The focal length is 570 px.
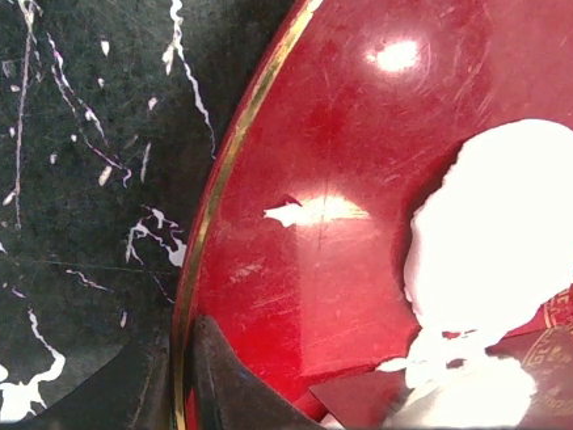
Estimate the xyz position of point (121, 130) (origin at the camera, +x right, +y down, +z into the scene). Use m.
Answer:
(-0.035, -0.018, 0.119)

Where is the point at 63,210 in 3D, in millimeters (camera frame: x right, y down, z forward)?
(-50, -1, 123)

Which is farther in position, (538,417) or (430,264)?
(538,417)

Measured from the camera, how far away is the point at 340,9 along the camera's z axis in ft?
0.389

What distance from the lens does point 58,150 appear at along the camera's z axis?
0.380 feet

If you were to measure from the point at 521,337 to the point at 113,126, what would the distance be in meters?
0.139

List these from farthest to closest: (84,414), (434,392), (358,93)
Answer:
1. (434,392)
2. (358,93)
3. (84,414)

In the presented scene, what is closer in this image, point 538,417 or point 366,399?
point 366,399

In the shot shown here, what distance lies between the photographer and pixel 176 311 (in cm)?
12.7

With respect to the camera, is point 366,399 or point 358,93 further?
point 366,399

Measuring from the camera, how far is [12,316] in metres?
0.131

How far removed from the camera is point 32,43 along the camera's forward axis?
10.5cm

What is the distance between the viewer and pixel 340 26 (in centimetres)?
12.0

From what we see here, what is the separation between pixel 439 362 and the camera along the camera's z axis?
178 millimetres

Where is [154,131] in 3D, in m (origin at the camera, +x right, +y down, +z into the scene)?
(-0.029, -0.018, 0.121)

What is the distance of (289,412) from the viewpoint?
0.084m

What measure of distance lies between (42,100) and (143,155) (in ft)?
0.079

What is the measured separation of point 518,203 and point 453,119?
0.107ft

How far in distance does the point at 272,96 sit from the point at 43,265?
0.215ft

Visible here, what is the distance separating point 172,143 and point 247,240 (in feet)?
0.098

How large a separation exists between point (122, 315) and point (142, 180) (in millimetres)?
39

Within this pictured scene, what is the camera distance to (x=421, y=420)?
0.181m

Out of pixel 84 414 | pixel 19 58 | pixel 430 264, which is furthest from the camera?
pixel 430 264
